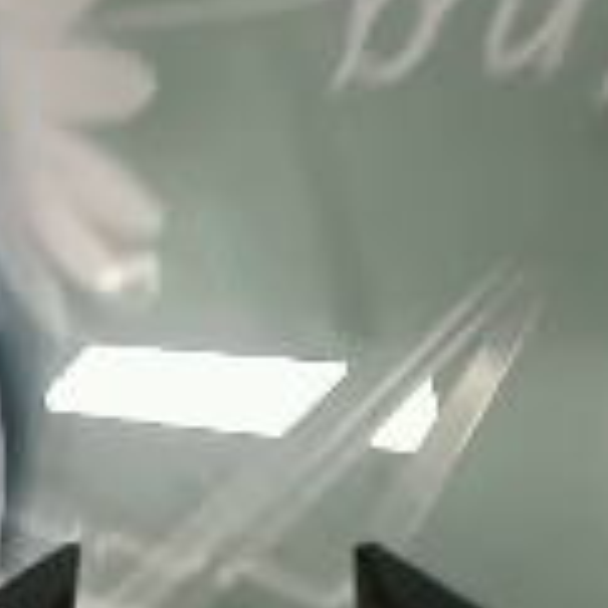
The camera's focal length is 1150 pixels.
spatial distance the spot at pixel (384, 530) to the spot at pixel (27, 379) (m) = 0.090
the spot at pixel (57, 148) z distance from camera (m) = 0.214
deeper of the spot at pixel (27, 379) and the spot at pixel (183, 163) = spot at pixel (27, 379)
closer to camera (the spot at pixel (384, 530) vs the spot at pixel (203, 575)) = spot at pixel (384, 530)
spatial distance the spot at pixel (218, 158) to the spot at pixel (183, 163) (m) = 0.008
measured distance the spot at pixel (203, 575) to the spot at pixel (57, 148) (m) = 0.102
